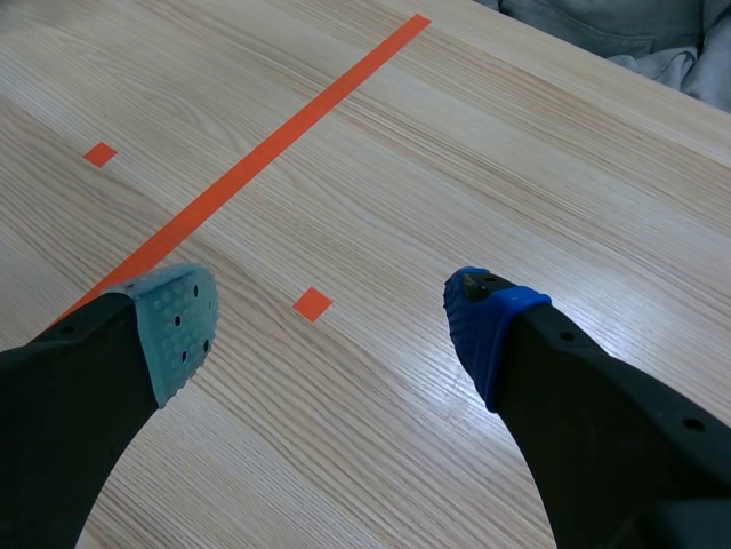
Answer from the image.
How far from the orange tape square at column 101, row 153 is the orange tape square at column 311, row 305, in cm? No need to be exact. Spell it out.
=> Twenty-two centimetres
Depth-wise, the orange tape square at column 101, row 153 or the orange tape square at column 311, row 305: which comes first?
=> The orange tape square at column 311, row 305
